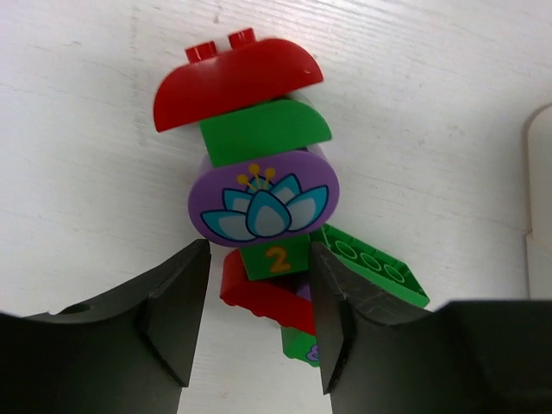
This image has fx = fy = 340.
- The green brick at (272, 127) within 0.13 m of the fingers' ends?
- yes
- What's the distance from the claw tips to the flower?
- I'd put it at 0.02 m.
